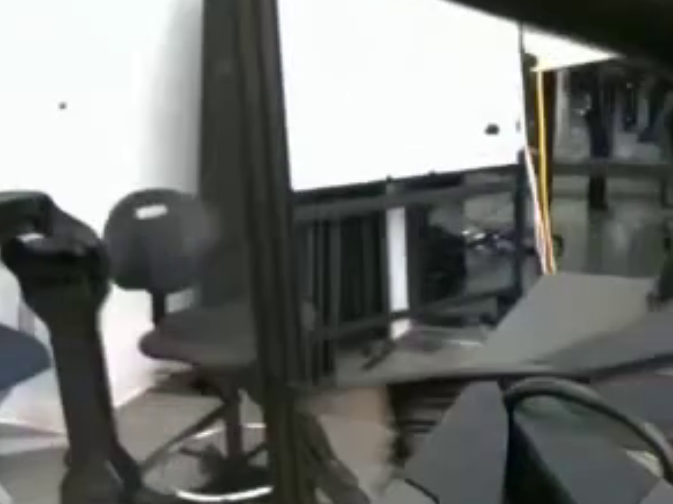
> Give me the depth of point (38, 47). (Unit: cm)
288.2 centimeters
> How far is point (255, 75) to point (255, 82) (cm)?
0.5 centimeters
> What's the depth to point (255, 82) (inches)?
24.5 inches
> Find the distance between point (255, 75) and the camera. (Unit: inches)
24.5 inches
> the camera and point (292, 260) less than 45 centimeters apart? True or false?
false
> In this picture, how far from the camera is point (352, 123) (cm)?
286.7 centimeters
